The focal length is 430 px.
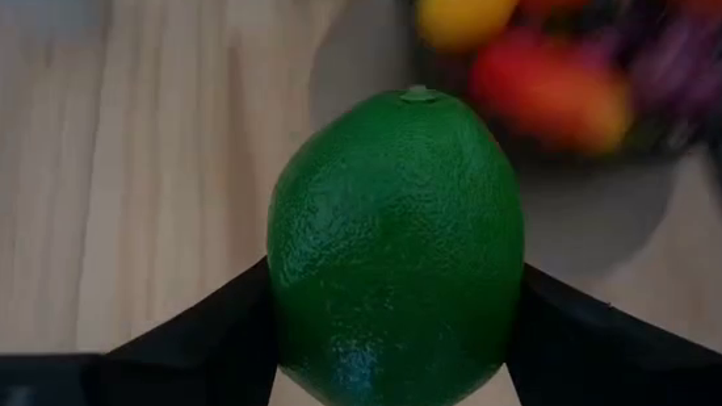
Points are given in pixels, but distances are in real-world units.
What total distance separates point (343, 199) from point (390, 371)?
0.107 feet

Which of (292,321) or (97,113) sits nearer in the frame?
(292,321)

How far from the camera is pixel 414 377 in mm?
78

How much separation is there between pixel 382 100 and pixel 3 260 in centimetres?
36.7

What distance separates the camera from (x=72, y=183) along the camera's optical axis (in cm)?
34.1

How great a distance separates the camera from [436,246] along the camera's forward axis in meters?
0.073

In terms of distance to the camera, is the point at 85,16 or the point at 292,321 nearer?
the point at 292,321

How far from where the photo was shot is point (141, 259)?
1.085 ft

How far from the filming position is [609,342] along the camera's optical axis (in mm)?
64

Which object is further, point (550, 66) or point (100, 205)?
point (100, 205)

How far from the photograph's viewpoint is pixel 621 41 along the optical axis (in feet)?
1.072

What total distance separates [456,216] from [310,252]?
2.7 cm

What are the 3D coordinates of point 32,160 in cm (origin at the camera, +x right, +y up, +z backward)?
(-27.1, 3.5, -34.2)

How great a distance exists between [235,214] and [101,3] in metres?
0.248

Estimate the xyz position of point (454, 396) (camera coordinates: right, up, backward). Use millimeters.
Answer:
(18, -38, -83)

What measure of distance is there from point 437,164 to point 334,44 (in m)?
0.372

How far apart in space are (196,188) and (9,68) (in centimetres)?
19.9

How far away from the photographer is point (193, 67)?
1.270ft

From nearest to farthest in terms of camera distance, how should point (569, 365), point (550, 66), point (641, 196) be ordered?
point (569, 365) < point (550, 66) < point (641, 196)

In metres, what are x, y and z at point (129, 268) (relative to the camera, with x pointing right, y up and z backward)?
(-0.181, -0.051, -0.327)

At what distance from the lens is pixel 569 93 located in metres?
0.279

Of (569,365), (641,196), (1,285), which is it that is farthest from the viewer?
(641,196)

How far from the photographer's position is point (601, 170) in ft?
1.349
